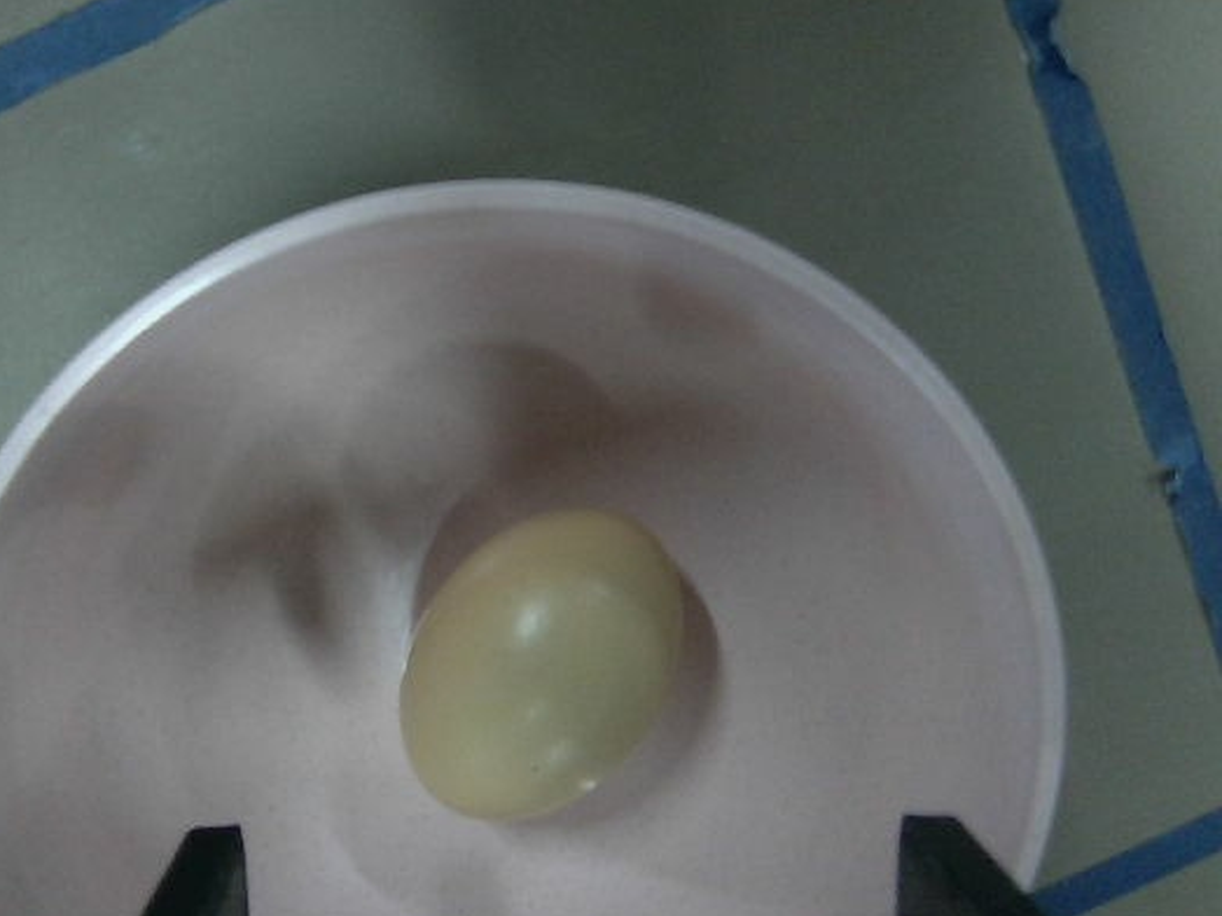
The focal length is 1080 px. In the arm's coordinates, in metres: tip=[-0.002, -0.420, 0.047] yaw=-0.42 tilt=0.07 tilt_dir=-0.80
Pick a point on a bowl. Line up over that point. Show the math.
Bowl: pixel (202, 552)
Spot straight below the gripper: (552, 806)
Offset right in the picture ≈ -0.058 m
Offset up in the picture ≈ 0.039 m
Picture right, in the arm's axes = (cos(yaw), sin(yaw)) = (cos(-0.42), sin(-0.42)) = (0.913, -0.408)
Picture up, in the arm's axes = (-sin(yaw), cos(yaw)) = (0.408, 0.913)
Move = offset right × picture right + offset up × picture up = -0.058 × (0.913, -0.408) + 0.039 × (0.408, 0.913) = (-0.037, 0.059) m
Goal = tip + move = (-0.002, -0.420) + (-0.037, 0.059) = (-0.039, -0.361) m
Distance to move = √((-0.037)² + 0.059²) = 0.070 m
Lined up already (within 0.02 m)? 0.070 ≥ 0.02, so no
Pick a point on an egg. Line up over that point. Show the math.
Egg: pixel (545, 653)
Spot straight below the gripper: (552, 806)
Offset right in the picture ≈ -0.001 m
Offset up in the picture ≈ 0.026 m
Picture right, in the arm's axes = (cos(yaw), sin(yaw)) = (cos(-0.42), sin(-0.42)) = (0.913, -0.408)
Picture up, in the arm's axes = (-sin(yaw), cos(yaw)) = (0.408, 0.913)
Move = offset right × picture right + offset up × picture up = -0.001 × (0.913, -0.408) + 0.026 × (0.408, 0.913) = (0.010, 0.024) m
Goal = tip + move = (-0.002, -0.420) + (0.010, 0.024) = (0.008, -0.396) m
Distance to move = √(0.010² + 0.024²) = 0.026 m
Lined up already (within 0.02 m)? 0.026 ≥ 0.02, so no
